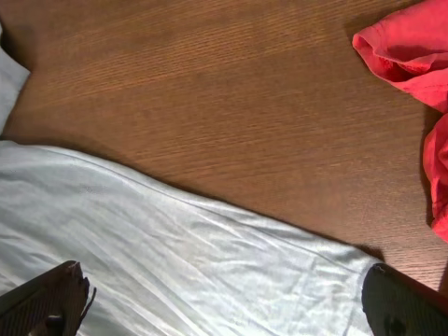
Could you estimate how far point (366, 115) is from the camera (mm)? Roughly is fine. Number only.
257

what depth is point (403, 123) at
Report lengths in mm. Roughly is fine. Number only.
254

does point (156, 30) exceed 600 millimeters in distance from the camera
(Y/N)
N

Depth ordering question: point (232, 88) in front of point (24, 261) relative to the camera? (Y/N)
Y

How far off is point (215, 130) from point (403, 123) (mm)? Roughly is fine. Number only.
162

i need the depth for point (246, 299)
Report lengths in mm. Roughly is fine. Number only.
292

